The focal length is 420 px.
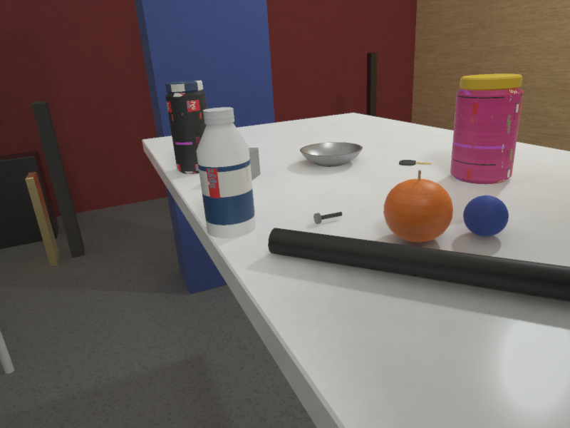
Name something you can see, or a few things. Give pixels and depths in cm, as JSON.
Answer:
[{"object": "bowl", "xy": [331, 150], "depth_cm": 74.6}, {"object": "jar", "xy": [486, 128], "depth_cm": 53.0}, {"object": "bolt", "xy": [320, 218], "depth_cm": 46.0}, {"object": "bottle", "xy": [225, 176], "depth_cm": 42.0}]

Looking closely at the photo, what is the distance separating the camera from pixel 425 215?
0.38 m

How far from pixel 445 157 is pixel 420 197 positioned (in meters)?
0.37

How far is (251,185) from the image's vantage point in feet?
1.46

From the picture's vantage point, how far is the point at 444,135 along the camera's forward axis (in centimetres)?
86.7

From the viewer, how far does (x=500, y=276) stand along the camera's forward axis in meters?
0.31

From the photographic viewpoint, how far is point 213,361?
1466 millimetres

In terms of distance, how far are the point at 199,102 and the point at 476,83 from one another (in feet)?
1.31

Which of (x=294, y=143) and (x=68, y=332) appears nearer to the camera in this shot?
(x=294, y=143)

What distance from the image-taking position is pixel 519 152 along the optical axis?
2.314 ft

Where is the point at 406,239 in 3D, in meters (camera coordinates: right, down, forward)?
(0.115, 0.024, 0.398)

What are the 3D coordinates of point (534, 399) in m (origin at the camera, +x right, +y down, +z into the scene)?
(0.132, 0.098, 0.222)

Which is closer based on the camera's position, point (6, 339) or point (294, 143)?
point (294, 143)

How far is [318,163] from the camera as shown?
0.68 m

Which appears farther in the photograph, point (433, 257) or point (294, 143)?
point (294, 143)

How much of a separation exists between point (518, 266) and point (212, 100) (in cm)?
151.8

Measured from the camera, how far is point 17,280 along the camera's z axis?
2.12 metres

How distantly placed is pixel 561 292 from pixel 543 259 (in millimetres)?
78
